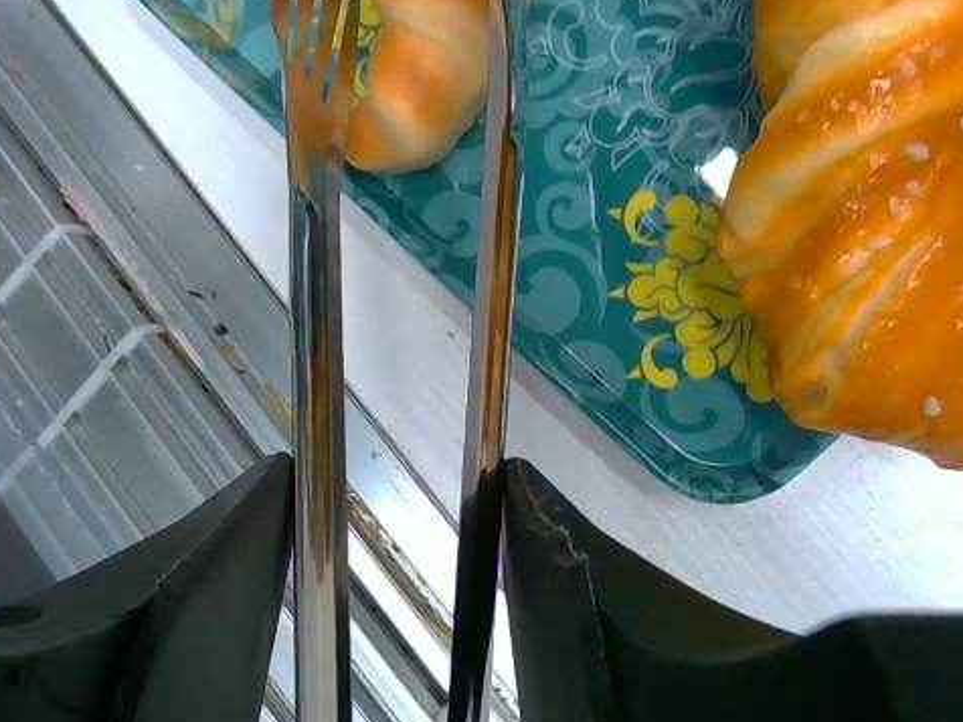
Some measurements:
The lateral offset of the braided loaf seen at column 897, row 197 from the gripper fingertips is 9.8 centimeters to the right.
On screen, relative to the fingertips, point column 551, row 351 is higher.
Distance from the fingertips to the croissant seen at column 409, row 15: 11.8 centimeters.
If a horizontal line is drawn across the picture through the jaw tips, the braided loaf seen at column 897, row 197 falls above it.
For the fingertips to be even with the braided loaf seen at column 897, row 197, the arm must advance 4.6 centimeters.
